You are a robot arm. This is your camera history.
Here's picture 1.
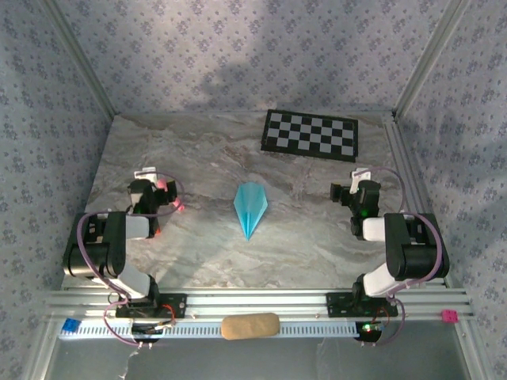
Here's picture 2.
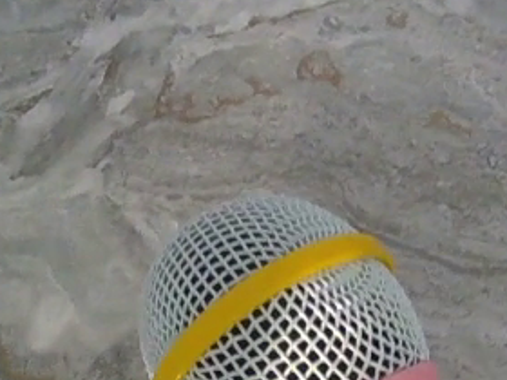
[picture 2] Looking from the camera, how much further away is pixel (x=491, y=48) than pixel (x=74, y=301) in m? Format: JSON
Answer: {"result_m": 0.047}
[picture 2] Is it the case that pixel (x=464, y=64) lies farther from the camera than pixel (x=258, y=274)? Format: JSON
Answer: {"result": true}
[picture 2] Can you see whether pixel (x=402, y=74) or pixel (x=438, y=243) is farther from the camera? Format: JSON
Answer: {"result": "pixel (x=402, y=74)"}
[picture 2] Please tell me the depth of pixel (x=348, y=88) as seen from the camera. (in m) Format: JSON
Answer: {"result_m": 0.216}
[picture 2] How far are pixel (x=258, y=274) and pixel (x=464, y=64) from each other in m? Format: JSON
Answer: {"result_m": 0.132}
